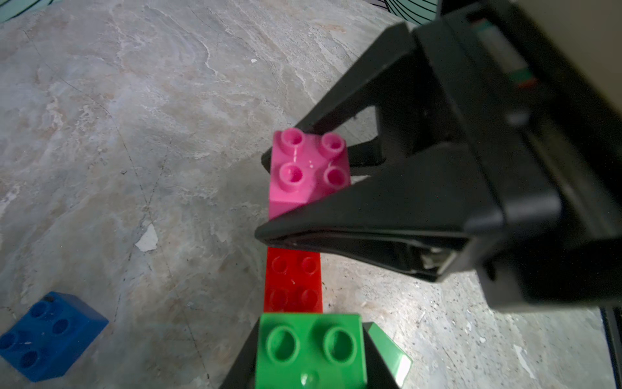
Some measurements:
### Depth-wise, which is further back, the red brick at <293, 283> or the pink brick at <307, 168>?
the red brick

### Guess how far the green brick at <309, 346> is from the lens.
2.5 inches

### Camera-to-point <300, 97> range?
10.9 inches

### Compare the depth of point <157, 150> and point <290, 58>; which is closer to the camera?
point <157, 150>

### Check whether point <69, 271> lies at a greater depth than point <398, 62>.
yep

